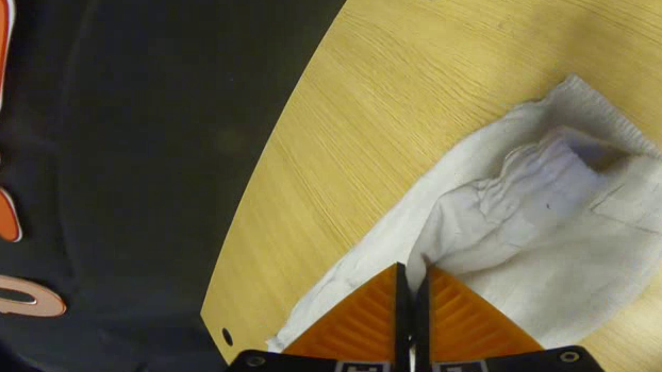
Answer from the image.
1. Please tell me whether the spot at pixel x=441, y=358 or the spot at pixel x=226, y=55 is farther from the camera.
spot at pixel x=226, y=55
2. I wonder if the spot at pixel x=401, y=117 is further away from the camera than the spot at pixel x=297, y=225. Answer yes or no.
No.
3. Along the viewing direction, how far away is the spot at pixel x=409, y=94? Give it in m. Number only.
0.325
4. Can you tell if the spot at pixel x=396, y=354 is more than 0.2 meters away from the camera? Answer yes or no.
No.
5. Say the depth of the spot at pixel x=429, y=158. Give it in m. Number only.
0.303
